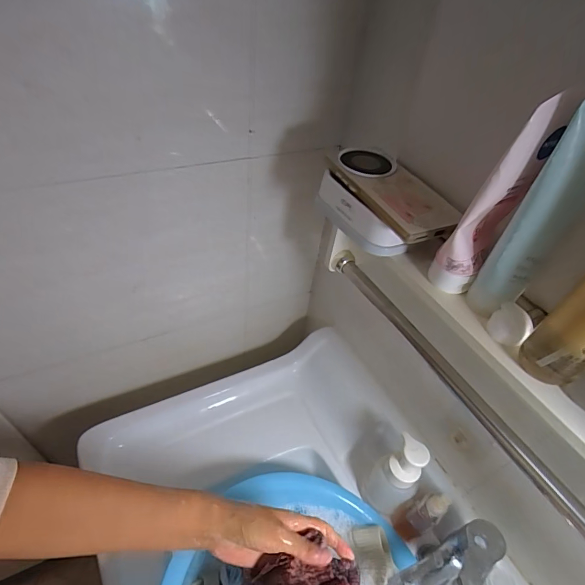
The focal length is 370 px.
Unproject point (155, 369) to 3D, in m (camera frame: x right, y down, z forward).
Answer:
(-0.271, 0.153, 0.715)

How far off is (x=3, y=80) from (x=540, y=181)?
465 millimetres

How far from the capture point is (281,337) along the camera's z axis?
856mm

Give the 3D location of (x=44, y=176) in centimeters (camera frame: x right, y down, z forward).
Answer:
(-28.0, -12.9, 42.1)

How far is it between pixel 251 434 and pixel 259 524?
0.297 m

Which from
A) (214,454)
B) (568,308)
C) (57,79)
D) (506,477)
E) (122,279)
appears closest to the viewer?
(568,308)

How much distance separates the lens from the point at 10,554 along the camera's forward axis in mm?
296

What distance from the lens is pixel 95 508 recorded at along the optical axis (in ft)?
1.035

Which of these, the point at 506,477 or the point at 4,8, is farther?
the point at 506,477

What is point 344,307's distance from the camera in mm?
776

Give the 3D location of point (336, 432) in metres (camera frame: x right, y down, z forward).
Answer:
(0.077, 0.248, 0.639)

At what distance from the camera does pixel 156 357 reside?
0.694 meters

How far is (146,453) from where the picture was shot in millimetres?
577

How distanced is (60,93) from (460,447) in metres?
0.628

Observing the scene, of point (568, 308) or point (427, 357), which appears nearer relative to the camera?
point (568, 308)

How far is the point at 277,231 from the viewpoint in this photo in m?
0.635

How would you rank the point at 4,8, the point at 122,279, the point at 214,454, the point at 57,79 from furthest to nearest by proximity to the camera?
the point at 214,454, the point at 122,279, the point at 57,79, the point at 4,8

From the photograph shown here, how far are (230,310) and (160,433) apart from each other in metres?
0.252

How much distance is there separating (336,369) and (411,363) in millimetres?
142

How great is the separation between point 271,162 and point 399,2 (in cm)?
25.3

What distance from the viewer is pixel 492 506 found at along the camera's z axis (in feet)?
1.594

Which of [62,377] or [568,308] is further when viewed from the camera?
[62,377]

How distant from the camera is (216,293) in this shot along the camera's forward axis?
2.182ft
